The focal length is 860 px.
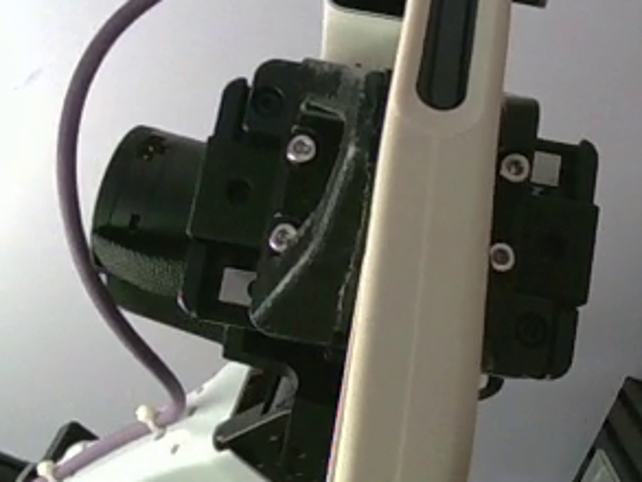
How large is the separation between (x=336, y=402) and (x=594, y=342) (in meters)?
0.476

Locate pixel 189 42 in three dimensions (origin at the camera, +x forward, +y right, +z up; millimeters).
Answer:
(693, -105, 159)

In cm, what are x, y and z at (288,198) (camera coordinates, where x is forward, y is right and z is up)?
(21.7, -0.8, 1.1)

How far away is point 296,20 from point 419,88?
1.999 ft

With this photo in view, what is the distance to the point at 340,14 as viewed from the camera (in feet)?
0.757

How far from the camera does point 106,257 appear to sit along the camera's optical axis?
29.9 cm

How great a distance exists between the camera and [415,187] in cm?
9.1

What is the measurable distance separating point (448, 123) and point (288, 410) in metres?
0.248

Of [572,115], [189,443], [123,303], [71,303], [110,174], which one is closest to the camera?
[110,174]

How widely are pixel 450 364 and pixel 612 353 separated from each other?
0.688 meters

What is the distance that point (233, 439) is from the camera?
13.69 inches

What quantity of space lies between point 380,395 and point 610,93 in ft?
2.126

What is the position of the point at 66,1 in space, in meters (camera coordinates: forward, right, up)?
(0.690, -0.201, 0.191)

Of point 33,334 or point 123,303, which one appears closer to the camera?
point 123,303

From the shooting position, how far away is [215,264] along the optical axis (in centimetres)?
22.9

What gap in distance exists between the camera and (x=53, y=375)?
0.778 meters

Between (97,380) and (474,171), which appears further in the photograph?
(97,380)

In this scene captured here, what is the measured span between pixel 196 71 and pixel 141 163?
422mm

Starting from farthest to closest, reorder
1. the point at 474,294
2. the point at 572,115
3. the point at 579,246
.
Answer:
the point at 572,115 → the point at 579,246 → the point at 474,294

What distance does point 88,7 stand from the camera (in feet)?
2.264

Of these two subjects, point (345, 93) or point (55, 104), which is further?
point (55, 104)

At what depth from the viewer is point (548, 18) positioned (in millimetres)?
665

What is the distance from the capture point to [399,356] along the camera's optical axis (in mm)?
84
